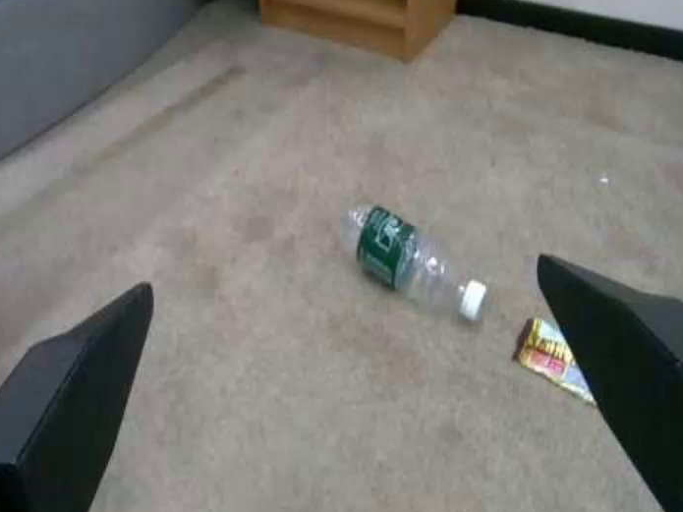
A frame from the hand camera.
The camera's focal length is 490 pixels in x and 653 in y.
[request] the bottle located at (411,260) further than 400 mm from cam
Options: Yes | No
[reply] Yes
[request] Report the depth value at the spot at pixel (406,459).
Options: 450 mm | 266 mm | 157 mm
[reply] 450 mm
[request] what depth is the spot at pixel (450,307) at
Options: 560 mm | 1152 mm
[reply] 560 mm
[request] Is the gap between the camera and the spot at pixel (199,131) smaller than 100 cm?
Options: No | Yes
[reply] Yes
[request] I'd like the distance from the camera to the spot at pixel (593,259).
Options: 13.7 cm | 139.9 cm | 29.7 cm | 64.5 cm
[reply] 64.5 cm
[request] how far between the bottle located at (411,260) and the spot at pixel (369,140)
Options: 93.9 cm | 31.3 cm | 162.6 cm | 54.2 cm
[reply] 31.3 cm
